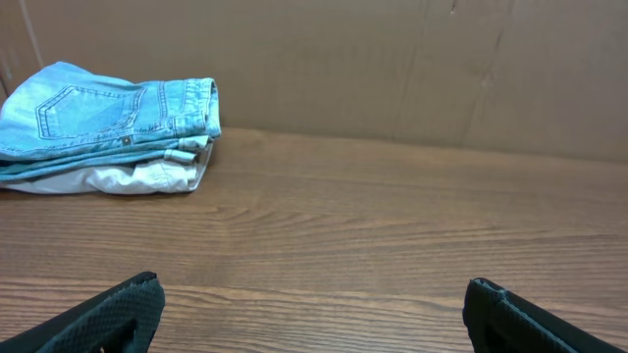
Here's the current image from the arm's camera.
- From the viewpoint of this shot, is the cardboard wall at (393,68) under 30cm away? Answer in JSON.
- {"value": false}
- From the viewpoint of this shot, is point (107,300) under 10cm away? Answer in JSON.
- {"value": true}
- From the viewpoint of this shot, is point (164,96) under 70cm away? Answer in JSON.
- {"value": true}
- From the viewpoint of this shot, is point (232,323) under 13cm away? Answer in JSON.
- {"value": false}
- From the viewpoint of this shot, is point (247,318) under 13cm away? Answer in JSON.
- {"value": false}
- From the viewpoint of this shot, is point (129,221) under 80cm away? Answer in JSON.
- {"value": true}
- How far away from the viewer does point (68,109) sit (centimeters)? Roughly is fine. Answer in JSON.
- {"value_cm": 45}
